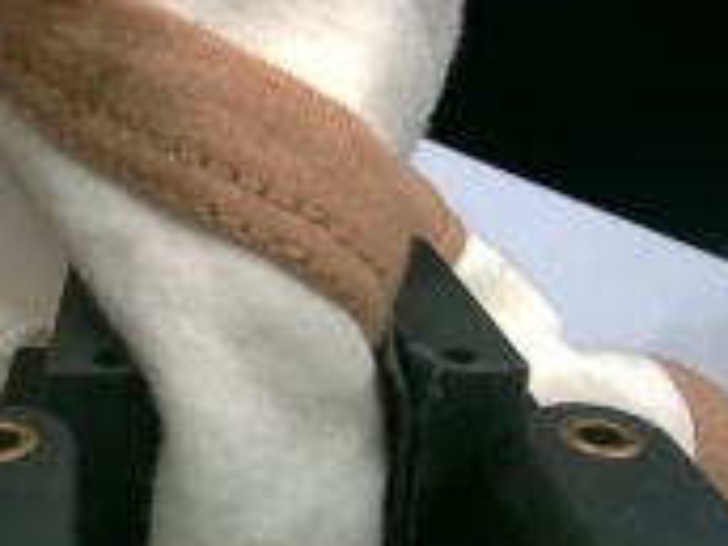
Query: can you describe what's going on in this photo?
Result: a piece of soft white fabric with a brown stitched band is bunched up between the dark jaws of a gripper. more of the white and brown material shows at the right, in front of a pale surface. the top right background is black.
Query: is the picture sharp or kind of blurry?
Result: it's a bit soft and low-res, though the stitching can still be made out.
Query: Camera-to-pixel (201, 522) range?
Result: 79 millimeters
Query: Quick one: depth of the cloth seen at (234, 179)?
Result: 80 millimeters
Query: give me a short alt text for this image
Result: close-up of white fabric with brown stitched trim between dark gripper jaws.
